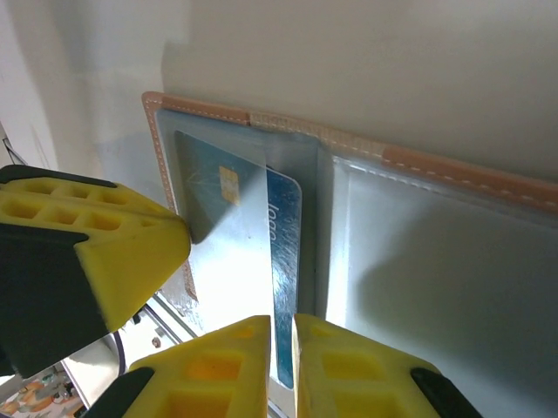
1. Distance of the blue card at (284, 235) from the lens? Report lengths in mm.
Approximately 95 mm.
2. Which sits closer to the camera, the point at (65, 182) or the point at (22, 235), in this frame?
The point at (22, 235).
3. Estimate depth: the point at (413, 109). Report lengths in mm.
Approximately 66 mm.
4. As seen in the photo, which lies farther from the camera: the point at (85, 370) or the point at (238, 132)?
The point at (85, 370).
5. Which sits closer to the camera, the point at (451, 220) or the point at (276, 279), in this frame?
The point at (451, 220).
